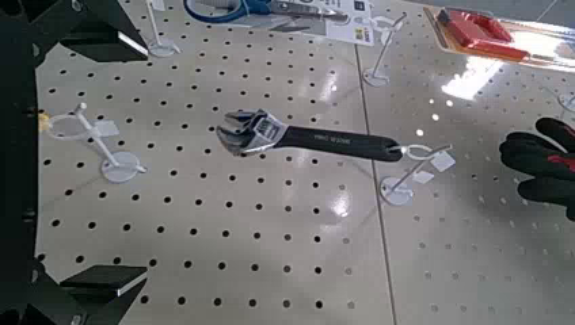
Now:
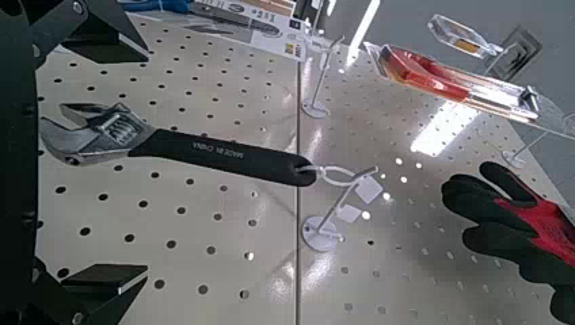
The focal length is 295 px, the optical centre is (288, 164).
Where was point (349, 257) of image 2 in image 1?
[419, 208]
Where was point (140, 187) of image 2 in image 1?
[255, 167]
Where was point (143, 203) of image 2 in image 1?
[260, 179]
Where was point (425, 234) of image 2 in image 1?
[481, 184]
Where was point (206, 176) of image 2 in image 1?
[300, 153]
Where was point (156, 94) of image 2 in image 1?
[243, 84]
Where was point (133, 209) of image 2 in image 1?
[255, 184]
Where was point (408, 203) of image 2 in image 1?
[465, 159]
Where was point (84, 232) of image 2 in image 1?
[228, 204]
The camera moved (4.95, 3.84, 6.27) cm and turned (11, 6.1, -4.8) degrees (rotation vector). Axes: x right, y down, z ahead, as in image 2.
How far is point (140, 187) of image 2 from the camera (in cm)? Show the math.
Same point in image 1: (255, 167)
Lens distortion: small
Without the rotation = (255, 167) rotated by (-11, -6.1, 4.8) degrees = (219, 221)
Disparity in x = 219 - 140 = 79 px
Pixels from centre = 219 - 288 = -69 px
Depth = (focal length * move right - pixels from centre * move ahead) / disparity = (295 * 4.95 - (-69) * 6.27) / 79 = (1460.25 - (-432.63)) / 79 = 1892.88 / 79 = 24.0 cm
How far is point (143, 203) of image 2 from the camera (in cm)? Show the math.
Same point in image 1: (260, 179)
Lens distortion: small
Without the rotation = (260, 179) rotated by (-11, -6.1, 4.8) degrees = (223, 234)
Disparity in x = 223 - 143 = 80 px
Pixels from centre = 223 - 288 = -65 px
Depth = (focal length * move right - pixels from centre * move ahead) / disparity = (295 * 4.95 - (-65) * 6.27) / 80 = (1460.25 - (-407.55)) / 80 = 1867.8 / 80 = 23.3 cm
